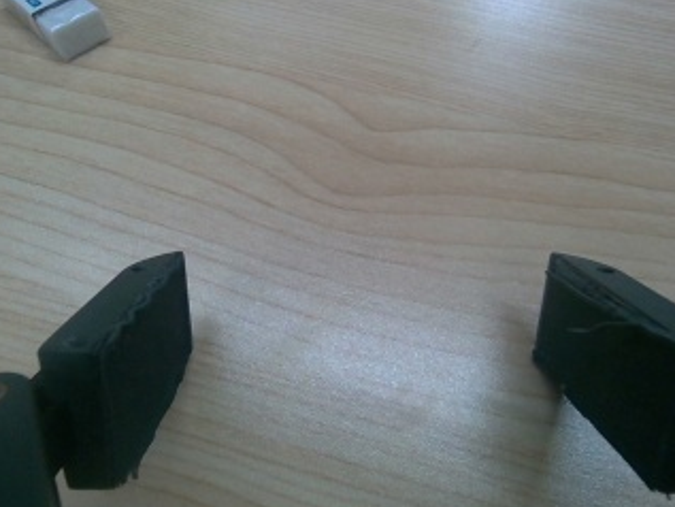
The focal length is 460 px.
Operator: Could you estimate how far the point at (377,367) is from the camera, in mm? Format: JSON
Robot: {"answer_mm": 102}
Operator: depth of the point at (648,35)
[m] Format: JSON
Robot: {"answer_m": 0.158}
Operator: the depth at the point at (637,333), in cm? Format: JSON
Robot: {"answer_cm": 6.7}
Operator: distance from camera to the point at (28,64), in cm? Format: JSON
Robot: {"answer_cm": 14.5}
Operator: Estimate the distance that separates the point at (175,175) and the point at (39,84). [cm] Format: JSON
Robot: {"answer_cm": 6.0}
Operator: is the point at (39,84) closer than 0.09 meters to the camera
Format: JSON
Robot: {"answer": false}
